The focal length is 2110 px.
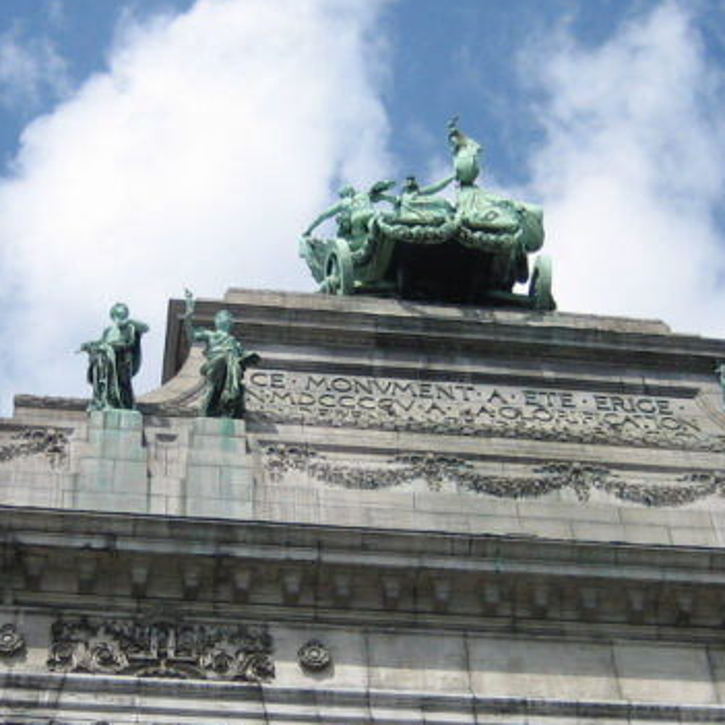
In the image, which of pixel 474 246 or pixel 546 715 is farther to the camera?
pixel 474 246

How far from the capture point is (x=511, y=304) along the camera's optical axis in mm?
28048

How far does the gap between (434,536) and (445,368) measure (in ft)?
14.4

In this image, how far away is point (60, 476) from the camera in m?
22.2

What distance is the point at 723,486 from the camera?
23.7 m

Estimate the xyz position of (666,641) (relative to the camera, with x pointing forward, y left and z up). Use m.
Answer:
(21.51, -3.09, -2.84)

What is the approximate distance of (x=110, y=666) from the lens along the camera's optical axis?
2021 cm

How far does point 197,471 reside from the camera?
22453mm

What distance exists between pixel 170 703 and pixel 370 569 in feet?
8.14

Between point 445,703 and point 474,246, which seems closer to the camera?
point 445,703

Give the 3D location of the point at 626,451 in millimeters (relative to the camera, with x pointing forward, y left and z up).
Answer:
(24122, -3011, -1013)

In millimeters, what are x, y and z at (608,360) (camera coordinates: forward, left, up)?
(25806, -2991, 24)

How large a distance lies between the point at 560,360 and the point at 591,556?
475 centimetres

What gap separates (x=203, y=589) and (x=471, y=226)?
8662 mm

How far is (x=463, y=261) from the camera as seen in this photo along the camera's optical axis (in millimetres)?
28202

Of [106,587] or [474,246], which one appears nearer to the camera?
[106,587]

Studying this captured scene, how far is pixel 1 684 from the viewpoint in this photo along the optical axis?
19747mm

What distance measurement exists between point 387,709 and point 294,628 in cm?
131

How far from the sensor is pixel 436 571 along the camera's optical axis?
21.2 m

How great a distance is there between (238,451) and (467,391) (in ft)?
11.4

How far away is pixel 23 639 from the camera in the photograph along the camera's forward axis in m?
20.3
